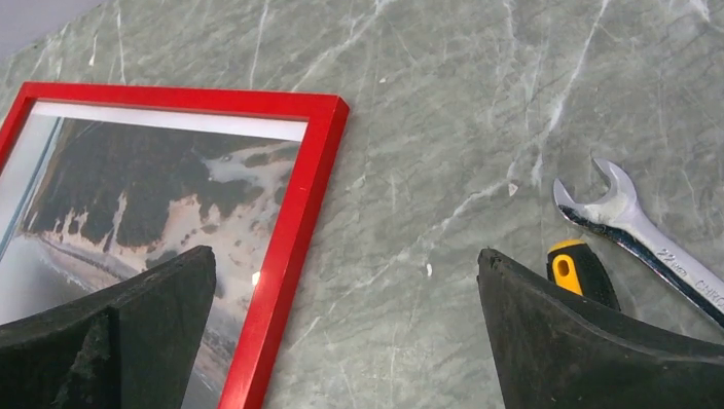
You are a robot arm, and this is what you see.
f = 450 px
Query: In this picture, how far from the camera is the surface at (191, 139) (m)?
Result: 0.395 m
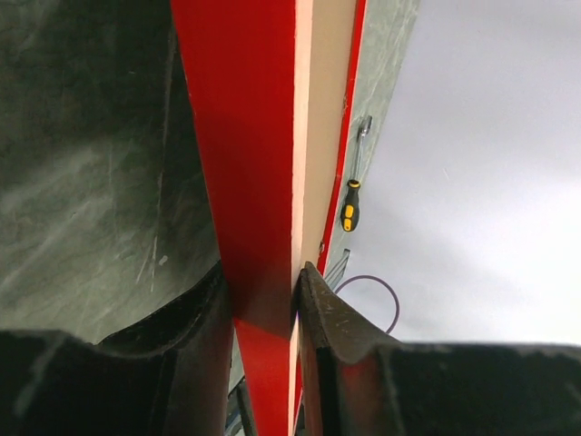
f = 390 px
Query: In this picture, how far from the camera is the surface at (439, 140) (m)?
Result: 0.748 m
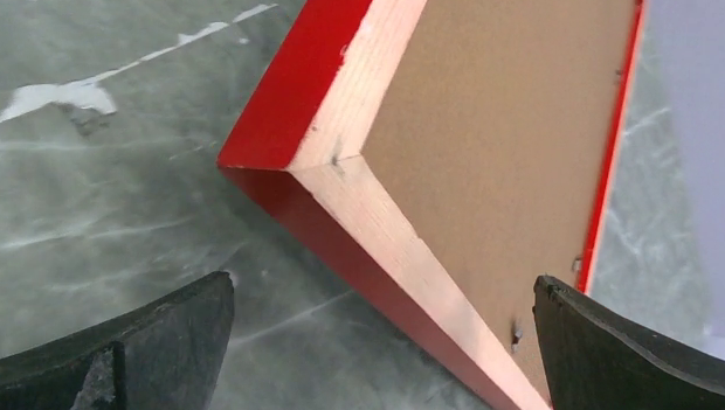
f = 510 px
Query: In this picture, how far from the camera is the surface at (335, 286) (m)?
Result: 0.238 m
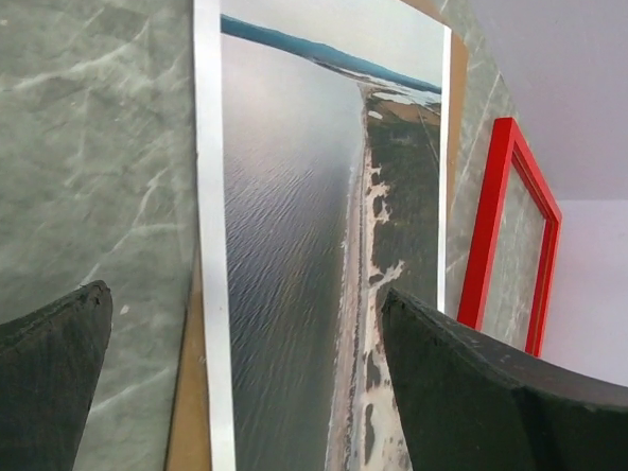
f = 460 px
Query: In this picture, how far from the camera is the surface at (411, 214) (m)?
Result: 0.401 m
